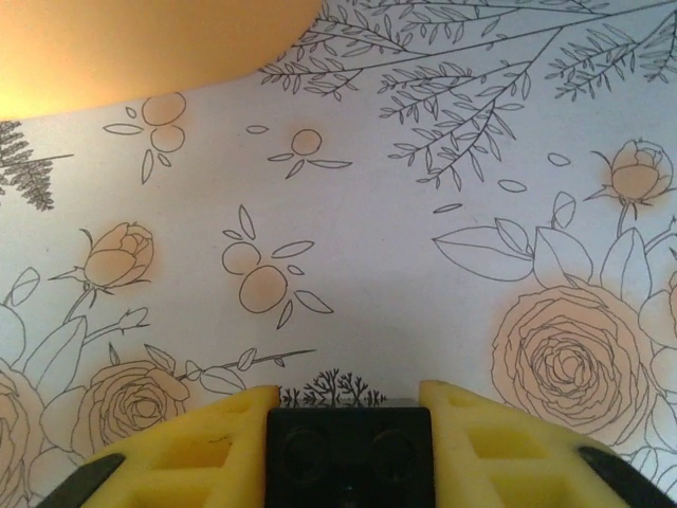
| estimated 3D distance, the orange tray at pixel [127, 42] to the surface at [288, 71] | 1.8 inches |
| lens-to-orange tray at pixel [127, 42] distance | 3.5 inches |
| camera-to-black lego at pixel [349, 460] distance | 3.0 inches |
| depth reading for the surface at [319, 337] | 4.0 inches |
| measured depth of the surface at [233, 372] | 3.9 inches |
